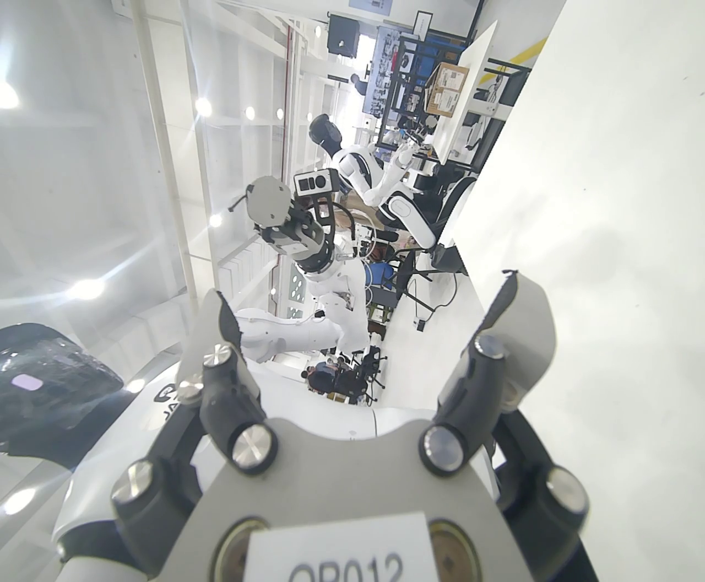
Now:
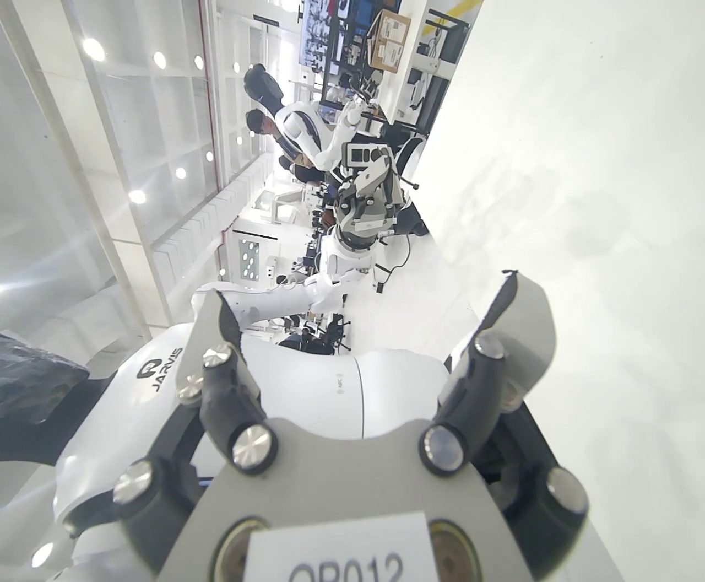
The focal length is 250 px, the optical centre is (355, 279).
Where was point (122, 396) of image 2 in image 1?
[136, 418]
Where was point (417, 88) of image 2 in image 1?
[474, 130]
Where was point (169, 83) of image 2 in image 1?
[254, 130]
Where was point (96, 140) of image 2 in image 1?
[192, 175]
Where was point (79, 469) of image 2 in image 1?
[83, 487]
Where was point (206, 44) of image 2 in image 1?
[288, 100]
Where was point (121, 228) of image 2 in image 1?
[198, 246]
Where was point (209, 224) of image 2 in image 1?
[268, 247]
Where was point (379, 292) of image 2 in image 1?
[419, 330]
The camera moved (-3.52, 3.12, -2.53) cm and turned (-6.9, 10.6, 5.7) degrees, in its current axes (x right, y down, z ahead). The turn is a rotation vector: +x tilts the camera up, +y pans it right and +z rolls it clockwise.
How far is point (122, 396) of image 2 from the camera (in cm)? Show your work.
Same point in image 1: (136, 418)
Lens distortion: too large to triangulate
Depth ≈ 34.4 cm
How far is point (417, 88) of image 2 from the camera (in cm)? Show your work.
Same point in image 1: (474, 130)
Lens distortion: small
With the camera's turn undone = (474, 130) rotated by (6.9, -10.6, -5.7) degrees = (412, 88)
Shift in x = 412 − 417 = -5 px, too small to triangulate
Depth ≈ 265.3 cm
